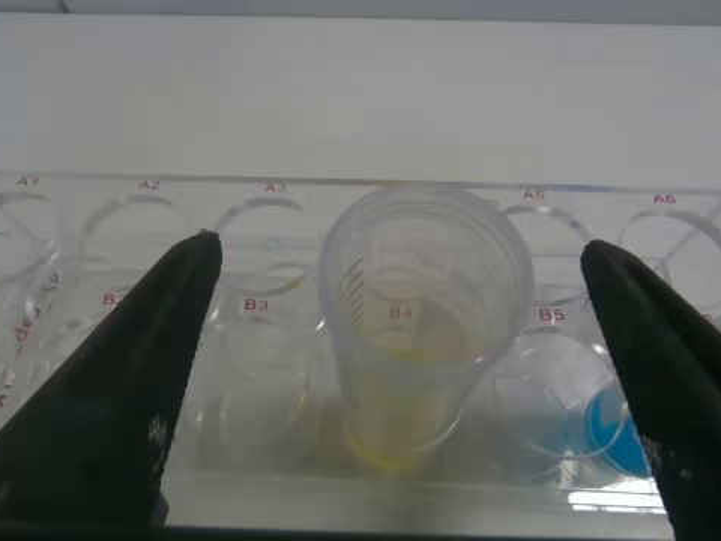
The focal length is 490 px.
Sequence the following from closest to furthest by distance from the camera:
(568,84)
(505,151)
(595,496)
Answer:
(595,496)
(505,151)
(568,84)

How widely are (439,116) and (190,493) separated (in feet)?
0.657

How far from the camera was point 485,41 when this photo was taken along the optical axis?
27.5cm

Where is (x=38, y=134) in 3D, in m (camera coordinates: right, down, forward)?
(-0.159, -0.067, 0.239)

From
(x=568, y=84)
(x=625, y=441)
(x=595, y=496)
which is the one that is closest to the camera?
(x=625, y=441)

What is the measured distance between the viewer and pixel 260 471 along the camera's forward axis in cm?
16.6

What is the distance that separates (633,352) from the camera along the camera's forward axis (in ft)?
0.313

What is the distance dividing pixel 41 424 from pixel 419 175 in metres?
0.188

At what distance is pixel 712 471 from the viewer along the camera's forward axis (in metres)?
0.074

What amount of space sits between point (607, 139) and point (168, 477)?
9.57 inches

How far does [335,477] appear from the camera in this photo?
6.50 inches

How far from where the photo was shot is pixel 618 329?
10.1cm

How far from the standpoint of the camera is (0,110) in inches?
9.72

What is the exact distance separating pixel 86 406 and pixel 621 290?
0.100 meters

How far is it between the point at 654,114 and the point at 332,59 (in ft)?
0.558

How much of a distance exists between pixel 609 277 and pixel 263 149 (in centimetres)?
17.7

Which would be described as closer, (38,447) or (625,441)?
(38,447)

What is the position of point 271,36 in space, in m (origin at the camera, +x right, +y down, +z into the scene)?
(-0.050, -0.131, 0.275)

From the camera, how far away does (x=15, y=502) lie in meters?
0.062

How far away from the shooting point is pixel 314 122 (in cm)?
24.5

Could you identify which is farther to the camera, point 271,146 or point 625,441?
point 271,146

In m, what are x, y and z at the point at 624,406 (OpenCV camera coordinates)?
(0.075, 0.039, 0.138)

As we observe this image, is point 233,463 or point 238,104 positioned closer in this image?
point 233,463
